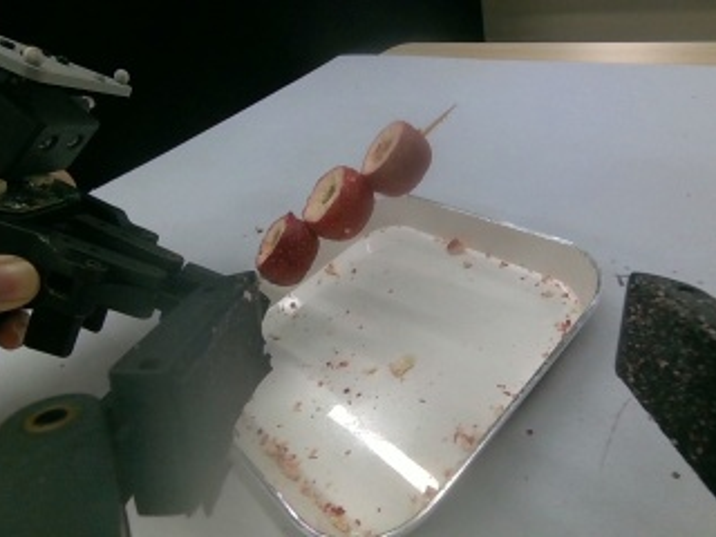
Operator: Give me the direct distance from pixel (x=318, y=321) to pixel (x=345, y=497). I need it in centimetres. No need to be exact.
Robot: Measured point to point, pixel (x=318, y=321) and pixel (x=345, y=497) are 9 centimetres apart.
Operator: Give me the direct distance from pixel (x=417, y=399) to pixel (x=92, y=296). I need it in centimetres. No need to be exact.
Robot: Measured point to point, pixel (x=417, y=399) and pixel (x=92, y=296) are 13 centimetres apart.
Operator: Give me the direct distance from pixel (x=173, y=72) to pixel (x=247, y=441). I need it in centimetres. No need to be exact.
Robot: Measured point to point, pixel (x=173, y=72) and pixel (x=247, y=441) are 103 centimetres apart.
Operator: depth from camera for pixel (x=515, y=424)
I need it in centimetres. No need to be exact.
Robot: The camera sees pixel (x=515, y=424) at a depth of 17 centimetres.
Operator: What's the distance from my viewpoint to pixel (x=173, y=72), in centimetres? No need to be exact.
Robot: Relative to the camera, pixel (x=173, y=72) sits at a depth of 104 centimetres.
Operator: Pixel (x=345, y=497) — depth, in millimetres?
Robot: Measured from the camera, pixel (x=345, y=497) is 163 millimetres away.
